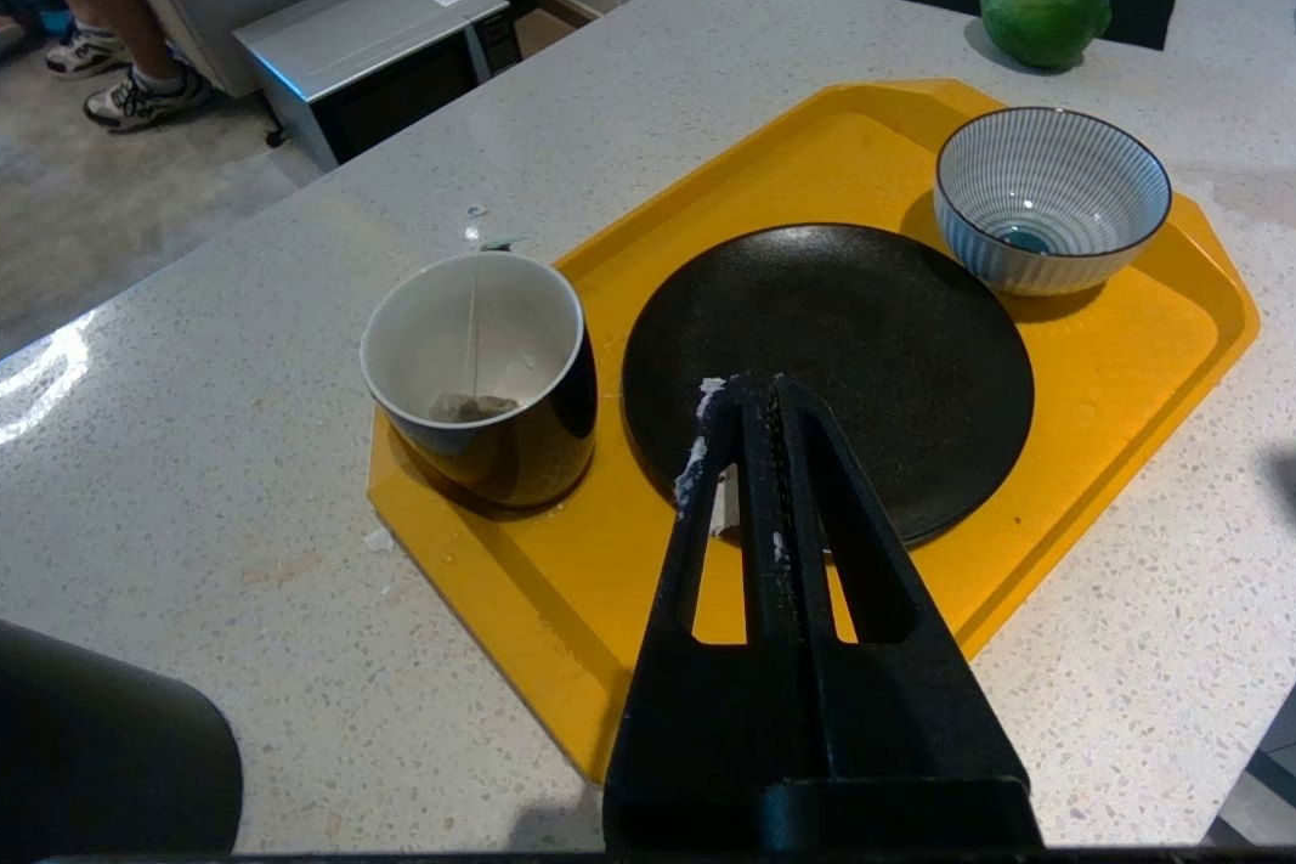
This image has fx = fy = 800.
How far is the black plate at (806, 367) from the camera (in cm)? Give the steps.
Actual size ≈ 20.3 cm
Edge pixels: (633, 330), (1031, 415)
Size in the image = √((1031 - 633)² + (415 - 330)²) = 407 px
Depth = focal length × actual size / size in the image = 800 × 20.3 / 407 = 39.9 cm
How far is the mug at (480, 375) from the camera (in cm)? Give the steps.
Actual size ≈ 11.0 cm
Edge pixels: (453, 258), (511, 508)
Size in the image = √((511 - 453)² + (508 - 258)²) = 257 px
Depth = focal length × actual size / size in the image = 800 × 11.0 / 257 = 34.2 cm
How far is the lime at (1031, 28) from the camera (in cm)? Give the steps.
Actual size ≈ 7.7 cm
Edge pixels: (985, 28), (1105, 28)
Size in the image = 1105 - 985 = 120 px
Depth = focal length × actual size / size in the image = 800 × 7.7 / 120 = 51.3 cm
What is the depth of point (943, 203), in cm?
40.1
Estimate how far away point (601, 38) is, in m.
0.600
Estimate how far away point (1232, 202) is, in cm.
47.5
